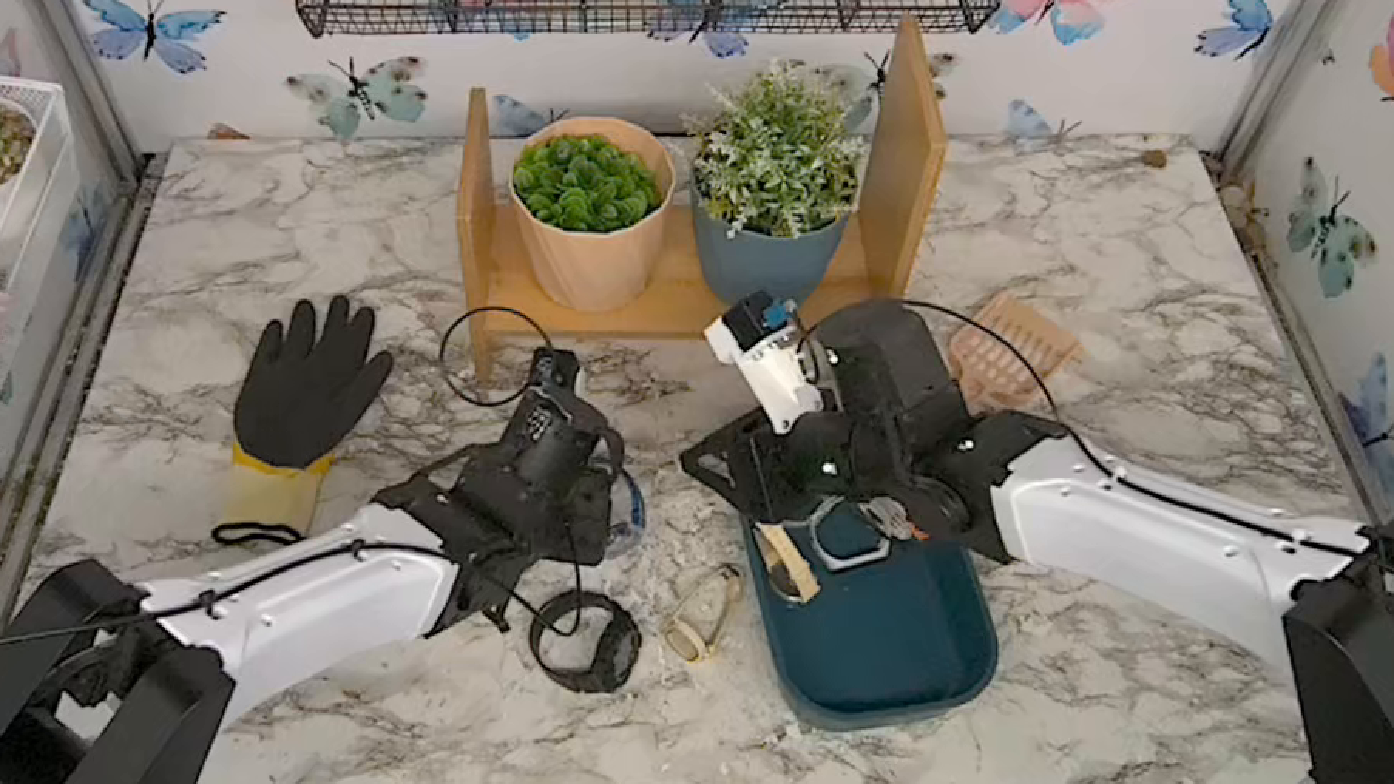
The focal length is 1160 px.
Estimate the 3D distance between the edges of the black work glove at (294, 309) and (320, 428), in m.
0.131
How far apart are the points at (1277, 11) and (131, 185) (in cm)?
117.9
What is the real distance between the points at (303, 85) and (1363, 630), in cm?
103.6
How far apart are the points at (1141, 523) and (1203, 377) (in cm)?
56.8
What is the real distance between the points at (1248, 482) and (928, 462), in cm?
48.4
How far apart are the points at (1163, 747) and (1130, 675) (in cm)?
5.4
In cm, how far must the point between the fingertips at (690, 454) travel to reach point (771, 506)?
11.2
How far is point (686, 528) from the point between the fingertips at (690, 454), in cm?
12.8
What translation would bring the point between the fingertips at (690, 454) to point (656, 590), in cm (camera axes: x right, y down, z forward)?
-2.4, 11.8, 6.2
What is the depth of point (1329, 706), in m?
0.465
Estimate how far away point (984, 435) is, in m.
0.672
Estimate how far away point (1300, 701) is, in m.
0.477
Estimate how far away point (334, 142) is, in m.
1.250
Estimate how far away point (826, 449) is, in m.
0.757
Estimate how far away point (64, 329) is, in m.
1.155
